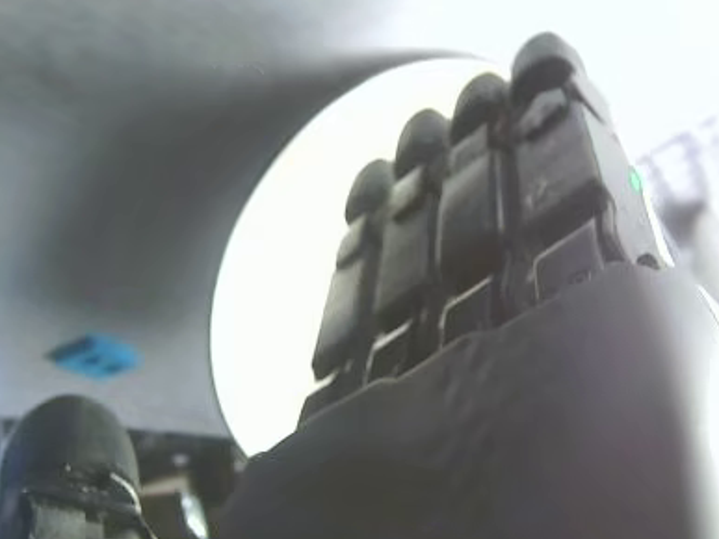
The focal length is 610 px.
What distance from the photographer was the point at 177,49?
0.575ft

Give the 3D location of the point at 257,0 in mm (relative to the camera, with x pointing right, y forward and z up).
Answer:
(-28, 171, 74)

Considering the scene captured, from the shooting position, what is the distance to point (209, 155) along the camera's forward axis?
222mm

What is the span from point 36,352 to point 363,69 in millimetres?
221

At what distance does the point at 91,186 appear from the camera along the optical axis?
0.703 feet

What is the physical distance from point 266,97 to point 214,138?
2.4 centimetres

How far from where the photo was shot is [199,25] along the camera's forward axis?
0.171 metres

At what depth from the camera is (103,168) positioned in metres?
0.207

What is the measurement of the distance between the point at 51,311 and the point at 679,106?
32.6 centimetres

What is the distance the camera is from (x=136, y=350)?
34.8 centimetres

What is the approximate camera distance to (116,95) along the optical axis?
0.182m

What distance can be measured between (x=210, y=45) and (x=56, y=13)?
0.136ft

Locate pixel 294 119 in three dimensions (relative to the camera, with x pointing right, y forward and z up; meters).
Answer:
(-0.023, 0.219, 0.053)

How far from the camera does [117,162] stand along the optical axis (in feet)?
0.683

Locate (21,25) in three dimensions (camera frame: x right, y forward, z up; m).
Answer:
(-0.082, 0.151, 0.060)

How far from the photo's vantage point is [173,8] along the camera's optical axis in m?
0.163

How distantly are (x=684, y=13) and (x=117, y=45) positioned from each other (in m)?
0.218
